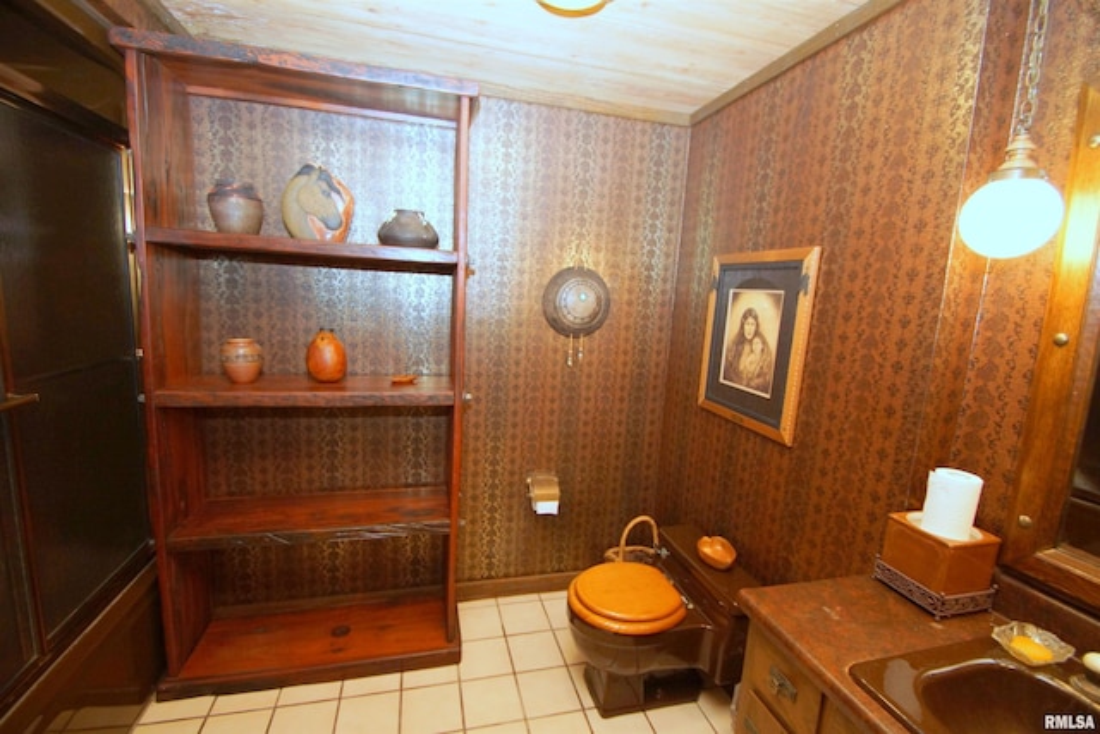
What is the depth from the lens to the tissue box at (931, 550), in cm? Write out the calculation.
Opposite edges: (882, 538), (994, 570)
True span across the view ≈ 26.8 cm
Apparent span = sqrt((994 - 882)^2 + (570 - 538)^2) = 116 px
Focal length ≈ 480 px
Distance from the camera = focal length * true span / apparent span = 480 * 26.8 / 116 = 110.9 cm
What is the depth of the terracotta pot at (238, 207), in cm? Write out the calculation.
Opposite edges: (207, 206), (264, 206)
True span across the view ≈ 19.5 cm
Apparent span = 264 - 207 = 57 px
Distance from the camera = focal length * true span / apparent span = 480 * 19.5 / 57 = 164.2 cm
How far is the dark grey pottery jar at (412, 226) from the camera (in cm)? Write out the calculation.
Opposite edges: (377, 232), (439, 236)
True span across the view ≈ 23.3 cm
Apparent span = sqrt((439 - 377)^2 + (236 - 232)^2) = 62 px
Distance from the camera = focal length * true span / apparent span = 480 * 23.3 / 62 = 180.4 cm
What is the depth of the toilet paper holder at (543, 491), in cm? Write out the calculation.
Opposite edges: (543, 471), (543, 515)
True span across the view ≈ 20.7 cm
Apparent span = 515 - 471 = 44 px
Distance from the camera = focal length * true span / apparent span = 480 * 20.7 / 44 = 225.8 cm
